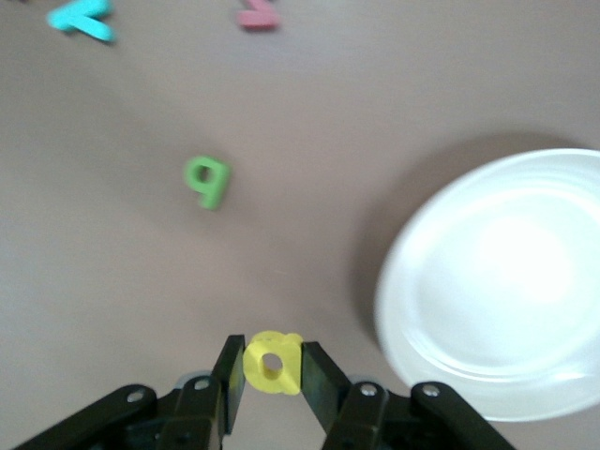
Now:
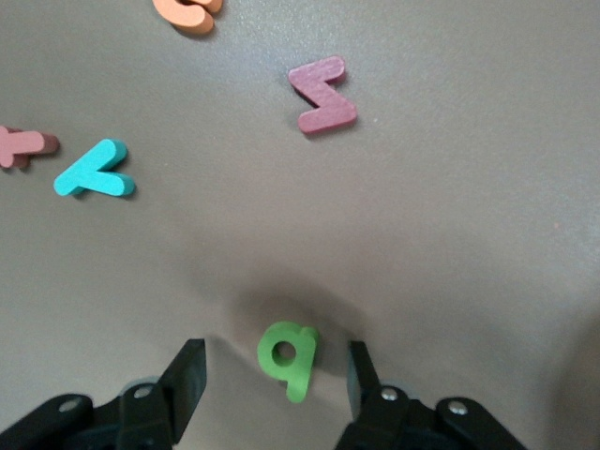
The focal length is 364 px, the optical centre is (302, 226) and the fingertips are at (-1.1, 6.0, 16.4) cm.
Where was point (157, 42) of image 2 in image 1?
out of view
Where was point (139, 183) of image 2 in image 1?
[118, 34]
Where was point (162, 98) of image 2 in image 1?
out of view
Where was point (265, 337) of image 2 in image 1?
[193, 162]
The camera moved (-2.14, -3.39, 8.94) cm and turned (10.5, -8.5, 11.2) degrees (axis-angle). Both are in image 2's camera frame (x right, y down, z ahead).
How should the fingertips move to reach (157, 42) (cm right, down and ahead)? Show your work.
Match in image 1: out of view, so can't triangulate
Estimated depth ≈ 14.8 cm
Right of the camera ≈ -6.0 cm
Down from the camera ≈ -7.6 cm
Offset = (right, down, depth) - fingertips = (-6.0, -7.6, 14.8) - (-1.1, 6.0, 16.4) = (-4.9, -13.6, -1.6) cm
Between the fingers? no
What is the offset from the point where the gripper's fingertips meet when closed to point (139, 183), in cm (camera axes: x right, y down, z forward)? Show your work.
Match in image 1: (118, 34)
Lens distortion: small
Without the rotation = (118, 34) rotated by (-10.5, 8.5, -11.2) degrees = (168, 150)
Parallax in y = 150 - 183 = -33 px
Pixels from centre = 150 - 226 = -76 px
Depth = (focal length * move down - pixels from centre * move ahead) / parallax = (364 * (-3.39) - (-76) * 8.94) / (-33) = (-1233.96 - (-679.44)) / (-33) = -554.52 / (-33) = 16.8 cm
Right of the camera = (x - centre x) * depth / focal length = (139 - 302) * 16.8 / 364 = -7.5 cm
Down from the camera = (y - centre y) * depth / focal length = (183 - 226) * 16.8 / 364 = -2.0 cm
Offset = (right, down, depth) - fingertips = (-7.5, -2.0, 16.8) - (-1.1, 6.0, 16.4) = (-6.4, -8.0, 0.4) cm
Between the fingers? no
